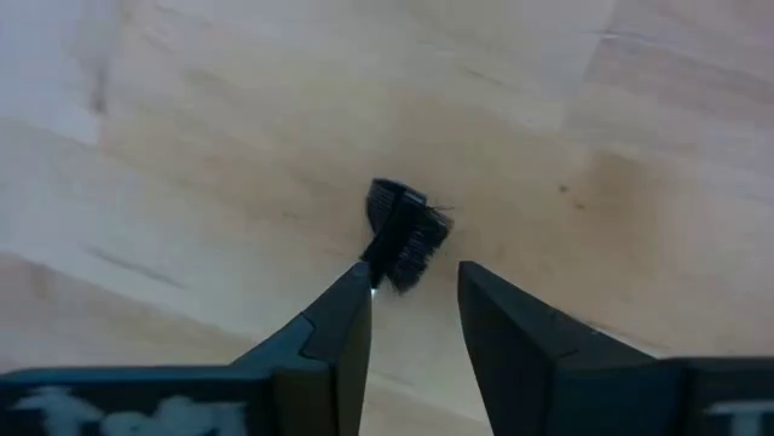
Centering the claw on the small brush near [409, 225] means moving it 0.4 cm left and 1.5 cm up.
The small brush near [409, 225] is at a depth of 10.8 cm.
